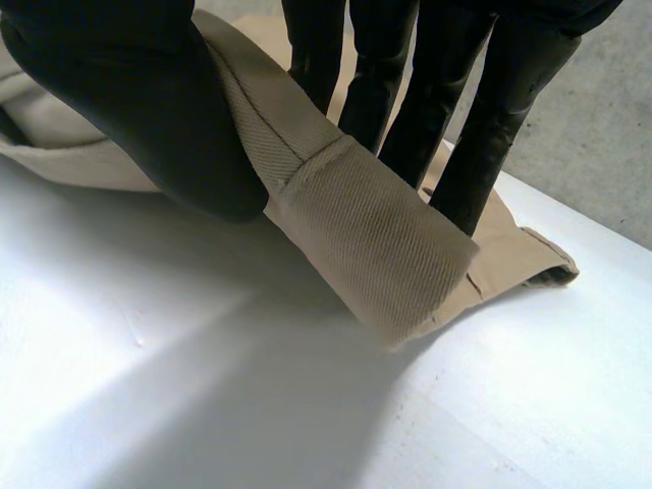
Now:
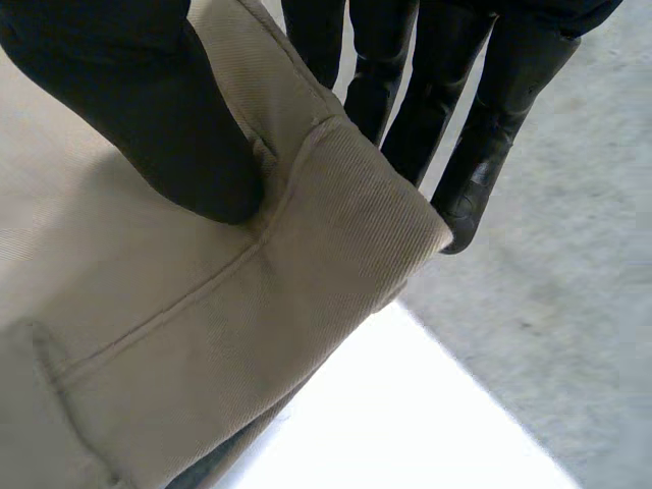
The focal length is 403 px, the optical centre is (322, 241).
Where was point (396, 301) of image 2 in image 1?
[526, 188]
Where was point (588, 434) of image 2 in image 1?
out of view
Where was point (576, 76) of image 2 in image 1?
out of view
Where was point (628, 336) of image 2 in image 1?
out of view
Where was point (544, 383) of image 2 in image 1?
out of view
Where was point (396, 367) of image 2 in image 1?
[552, 232]
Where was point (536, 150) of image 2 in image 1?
out of view
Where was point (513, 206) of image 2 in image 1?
[633, 60]
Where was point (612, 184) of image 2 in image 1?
out of view
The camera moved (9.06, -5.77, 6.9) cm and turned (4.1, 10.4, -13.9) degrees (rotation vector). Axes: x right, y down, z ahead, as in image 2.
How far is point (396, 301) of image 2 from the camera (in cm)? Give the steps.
Same point in image 1: (526, 188)
Lens distortion: small
With the camera's turn undone = (526, 188) rotated by (-4.1, -10.4, 13.9) degrees = (444, 258)
Disparity in x = 444 - 396 = 48 px
Pixels from centre = 444 - 322 = 122 px
Depth = (focal length × move right - pixels from centre × move ahead) / disparity = (403 × 9.06 - 122 × 6.9) / 48 = (3651.18 - 841.8) / 48 = 2809.38 / 48 = 58.5 cm
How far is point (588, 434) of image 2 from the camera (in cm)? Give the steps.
Same point in image 1: out of view, so can't triangulate
Depth by eye ≈ 53.3 cm
